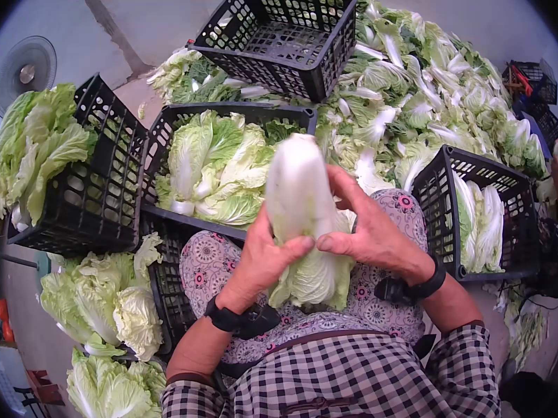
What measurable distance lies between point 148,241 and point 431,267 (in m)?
0.54

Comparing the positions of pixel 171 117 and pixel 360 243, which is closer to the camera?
pixel 360 243

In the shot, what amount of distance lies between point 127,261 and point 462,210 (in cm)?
82.3

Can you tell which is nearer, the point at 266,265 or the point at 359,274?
the point at 266,265

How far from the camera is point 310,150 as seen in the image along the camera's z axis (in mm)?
202

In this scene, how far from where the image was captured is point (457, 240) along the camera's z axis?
346 millimetres

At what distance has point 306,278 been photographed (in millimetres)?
261

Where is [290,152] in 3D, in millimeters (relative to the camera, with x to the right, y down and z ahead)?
(11, -55, 202)

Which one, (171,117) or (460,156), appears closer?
(460,156)

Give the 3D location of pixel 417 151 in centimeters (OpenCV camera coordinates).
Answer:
(51.3, -21.4, 65.7)

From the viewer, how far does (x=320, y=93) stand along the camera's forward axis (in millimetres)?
590

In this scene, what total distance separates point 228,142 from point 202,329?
0.46 m

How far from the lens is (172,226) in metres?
0.60

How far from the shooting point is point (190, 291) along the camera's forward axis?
361 mm

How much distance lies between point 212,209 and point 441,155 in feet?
2.00

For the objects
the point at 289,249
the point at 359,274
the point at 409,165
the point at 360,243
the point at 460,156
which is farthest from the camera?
the point at 409,165

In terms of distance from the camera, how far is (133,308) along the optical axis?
0.989 feet

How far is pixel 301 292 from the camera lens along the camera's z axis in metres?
0.28

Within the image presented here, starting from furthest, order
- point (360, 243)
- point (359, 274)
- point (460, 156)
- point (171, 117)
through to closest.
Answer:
point (171, 117) → point (460, 156) → point (359, 274) → point (360, 243)

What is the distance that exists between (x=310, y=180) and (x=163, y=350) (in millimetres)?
474

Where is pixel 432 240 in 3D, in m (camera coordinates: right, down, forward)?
(0.429, 0.086, 0.480)

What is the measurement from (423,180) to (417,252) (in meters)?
0.47

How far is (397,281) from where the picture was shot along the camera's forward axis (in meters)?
0.26
